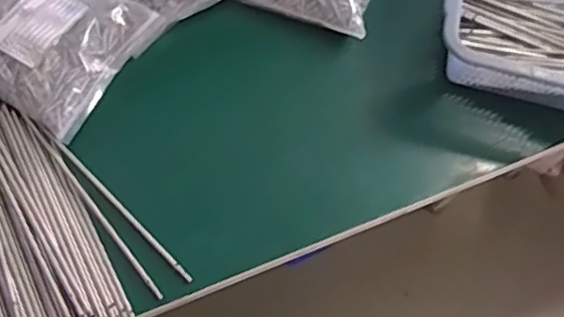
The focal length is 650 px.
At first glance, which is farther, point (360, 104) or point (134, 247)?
point (360, 104)

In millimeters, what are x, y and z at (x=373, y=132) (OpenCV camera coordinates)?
(101, -30, 733)

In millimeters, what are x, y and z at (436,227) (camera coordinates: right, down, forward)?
(326, 145, 1424)

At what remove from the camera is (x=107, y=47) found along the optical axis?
2.290 feet

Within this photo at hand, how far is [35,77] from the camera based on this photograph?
658 mm

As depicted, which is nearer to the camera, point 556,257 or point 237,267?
point 237,267

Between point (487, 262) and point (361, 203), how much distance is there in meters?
0.81

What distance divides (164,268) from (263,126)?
198 mm

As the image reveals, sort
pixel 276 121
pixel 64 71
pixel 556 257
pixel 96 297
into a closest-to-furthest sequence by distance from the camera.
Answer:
pixel 96 297 → pixel 64 71 → pixel 276 121 → pixel 556 257

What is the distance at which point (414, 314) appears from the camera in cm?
134.9

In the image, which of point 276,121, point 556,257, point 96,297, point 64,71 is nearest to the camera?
point 96,297

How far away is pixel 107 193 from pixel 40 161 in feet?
0.25

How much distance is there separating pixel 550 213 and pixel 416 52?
2.657 feet

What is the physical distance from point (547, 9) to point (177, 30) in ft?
1.40

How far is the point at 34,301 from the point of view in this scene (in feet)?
1.92

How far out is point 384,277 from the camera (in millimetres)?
1389

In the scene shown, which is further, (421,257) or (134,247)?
(421,257)

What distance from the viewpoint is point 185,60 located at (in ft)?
2.44

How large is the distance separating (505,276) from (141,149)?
954mm

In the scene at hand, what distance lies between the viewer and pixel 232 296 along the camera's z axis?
54.12 inches

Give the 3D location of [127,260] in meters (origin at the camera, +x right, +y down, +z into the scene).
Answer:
(-0.151, 0.100, 0.627)

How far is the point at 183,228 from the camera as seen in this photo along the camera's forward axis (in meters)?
0.65

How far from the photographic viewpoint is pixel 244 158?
70.8 cm
